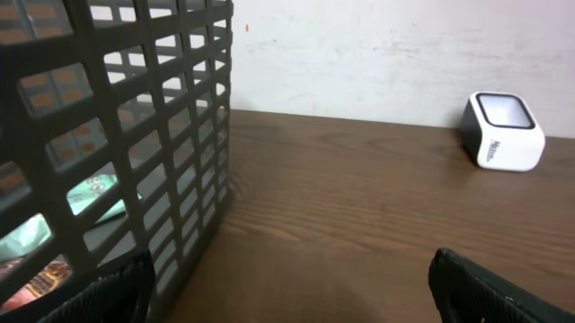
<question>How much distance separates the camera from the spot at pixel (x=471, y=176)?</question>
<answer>Roughly 43.5 cm.</answer>
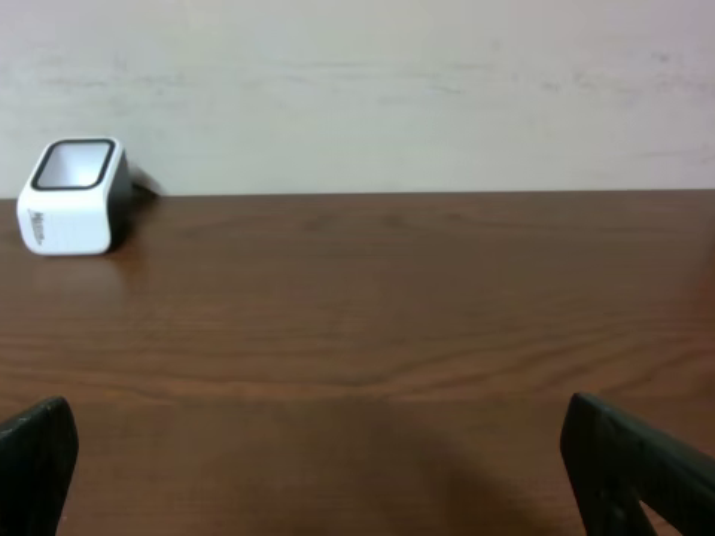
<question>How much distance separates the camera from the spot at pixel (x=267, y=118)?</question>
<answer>Roughly 54.9 cm.</answer>
